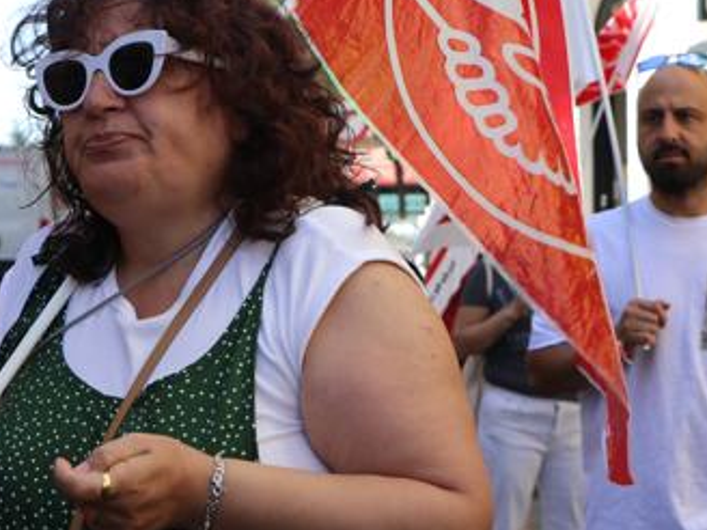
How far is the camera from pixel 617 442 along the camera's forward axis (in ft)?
14.3

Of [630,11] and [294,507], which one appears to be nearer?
[294,507]

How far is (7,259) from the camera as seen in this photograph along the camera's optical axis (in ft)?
101

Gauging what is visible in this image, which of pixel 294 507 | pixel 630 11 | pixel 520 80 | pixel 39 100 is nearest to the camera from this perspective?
pixel 294 507

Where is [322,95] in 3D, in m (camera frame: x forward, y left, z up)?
(2.68, 0.04, 0.22)

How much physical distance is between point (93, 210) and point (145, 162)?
0.26 m

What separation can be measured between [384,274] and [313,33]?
1473 mm

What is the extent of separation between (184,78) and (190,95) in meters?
0.02

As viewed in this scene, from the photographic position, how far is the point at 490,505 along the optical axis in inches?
91.7

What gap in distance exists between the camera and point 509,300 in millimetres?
7441

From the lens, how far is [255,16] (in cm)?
259

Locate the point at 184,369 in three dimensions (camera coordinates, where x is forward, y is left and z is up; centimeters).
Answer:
(238, 20, -12)

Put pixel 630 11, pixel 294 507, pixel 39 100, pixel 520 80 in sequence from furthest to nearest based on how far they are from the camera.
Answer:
pixel 630 11
pixel 520 80
pixel 39 100
pixel 294 507

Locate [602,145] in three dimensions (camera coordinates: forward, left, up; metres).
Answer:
(23.64, -2.92, 1.40)

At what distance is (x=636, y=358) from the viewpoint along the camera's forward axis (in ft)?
15.0

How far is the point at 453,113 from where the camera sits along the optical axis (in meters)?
3.88

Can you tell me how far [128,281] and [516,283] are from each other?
1.49 metres

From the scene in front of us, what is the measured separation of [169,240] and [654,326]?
6.93 feet

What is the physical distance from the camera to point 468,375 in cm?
769

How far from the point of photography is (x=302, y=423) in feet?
7.75

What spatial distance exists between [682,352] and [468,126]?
923 millimetres

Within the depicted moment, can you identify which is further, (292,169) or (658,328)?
(658,328)

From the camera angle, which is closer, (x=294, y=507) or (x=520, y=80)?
(x=294, y=507)
